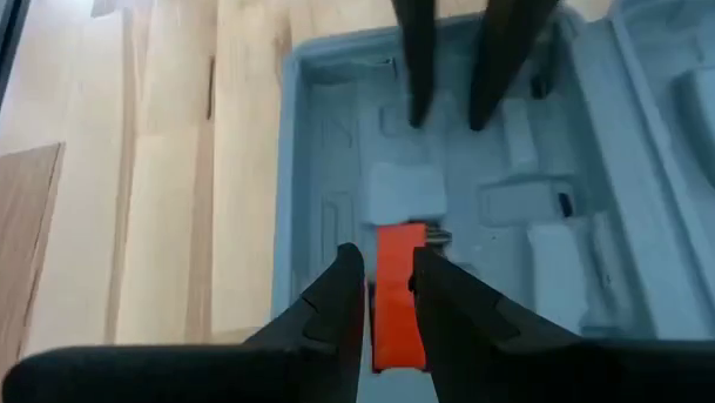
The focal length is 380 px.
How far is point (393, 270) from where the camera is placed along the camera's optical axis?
5.13 inches

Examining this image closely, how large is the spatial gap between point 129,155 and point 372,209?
135 mm

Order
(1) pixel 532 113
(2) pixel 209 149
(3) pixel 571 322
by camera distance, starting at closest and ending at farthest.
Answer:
(3) pixel 571 322 → (1) pixel 532 113 → (2) pixel 209 149

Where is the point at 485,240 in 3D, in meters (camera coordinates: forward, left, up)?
(0.135, -0.045, -0.014)

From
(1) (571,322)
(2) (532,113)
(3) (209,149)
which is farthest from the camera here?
(3) (209,149)

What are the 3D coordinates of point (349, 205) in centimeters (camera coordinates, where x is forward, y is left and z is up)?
(15.3, 0.3, -0.1)

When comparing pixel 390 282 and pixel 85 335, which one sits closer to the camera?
pixel 390 282

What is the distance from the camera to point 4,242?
0.619 ft

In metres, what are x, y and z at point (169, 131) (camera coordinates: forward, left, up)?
(0.196, 0.097, 0.036)

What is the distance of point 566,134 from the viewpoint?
0.144m

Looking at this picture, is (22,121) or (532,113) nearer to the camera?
(532,113)

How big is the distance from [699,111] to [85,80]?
297 mm

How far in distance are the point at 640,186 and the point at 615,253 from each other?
23mm

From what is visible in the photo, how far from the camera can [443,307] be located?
0.270 ft

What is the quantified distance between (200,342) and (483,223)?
12.0 centimetres

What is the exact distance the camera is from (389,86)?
0.552 ft

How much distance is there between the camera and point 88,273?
17.4 centimetres

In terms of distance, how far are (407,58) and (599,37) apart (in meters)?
0.076

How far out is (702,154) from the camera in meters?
0.135

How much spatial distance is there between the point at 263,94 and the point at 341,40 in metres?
0.052

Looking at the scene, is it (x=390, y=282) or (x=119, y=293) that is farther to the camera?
(x=119, y=293)

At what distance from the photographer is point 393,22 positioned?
0.195 m

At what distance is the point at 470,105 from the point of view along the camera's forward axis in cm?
14.2
